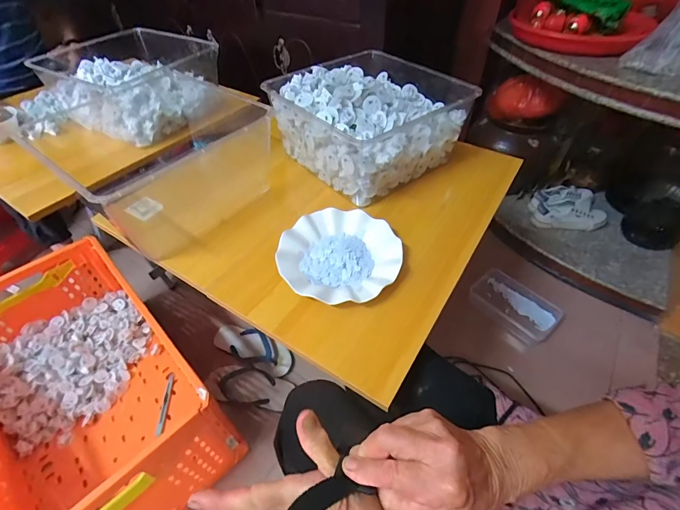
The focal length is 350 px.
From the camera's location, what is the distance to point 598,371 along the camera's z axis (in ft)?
3.033

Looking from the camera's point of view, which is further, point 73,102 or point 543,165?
point 543,165

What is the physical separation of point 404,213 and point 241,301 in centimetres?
31.2

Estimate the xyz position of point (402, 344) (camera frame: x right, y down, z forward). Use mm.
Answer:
(77, 112, 439)

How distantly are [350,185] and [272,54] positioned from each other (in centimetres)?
65.1

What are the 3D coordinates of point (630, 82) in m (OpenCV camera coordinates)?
(0.647, -0.384, 0.788)

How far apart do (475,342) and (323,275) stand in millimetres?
661

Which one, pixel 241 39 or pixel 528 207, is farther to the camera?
pixel 528 207

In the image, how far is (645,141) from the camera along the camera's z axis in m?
1.156

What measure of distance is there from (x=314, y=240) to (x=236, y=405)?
542mm

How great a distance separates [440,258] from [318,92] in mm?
363

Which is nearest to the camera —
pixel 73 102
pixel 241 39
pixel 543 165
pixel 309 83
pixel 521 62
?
pixel 309 83

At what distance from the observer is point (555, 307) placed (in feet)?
3.473

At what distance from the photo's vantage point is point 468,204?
2.176ft

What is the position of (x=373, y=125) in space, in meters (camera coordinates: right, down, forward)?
(0.059, -0.228, 0.621)

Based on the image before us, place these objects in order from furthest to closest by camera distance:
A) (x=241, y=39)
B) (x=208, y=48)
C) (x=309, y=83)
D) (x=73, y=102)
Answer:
(x=241, y=39) → (x=208, y=48) → (x=73, y=102) → (x=309, y=83)

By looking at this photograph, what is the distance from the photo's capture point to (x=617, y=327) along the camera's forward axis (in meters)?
1.024

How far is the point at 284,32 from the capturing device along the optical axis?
0.969 m

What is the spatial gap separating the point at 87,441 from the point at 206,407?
1.576 feet

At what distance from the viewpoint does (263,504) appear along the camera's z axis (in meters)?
0.286

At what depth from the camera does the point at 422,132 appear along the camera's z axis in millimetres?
645

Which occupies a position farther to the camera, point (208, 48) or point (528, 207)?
point (528, 207)

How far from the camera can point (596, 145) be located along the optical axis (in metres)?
1.205
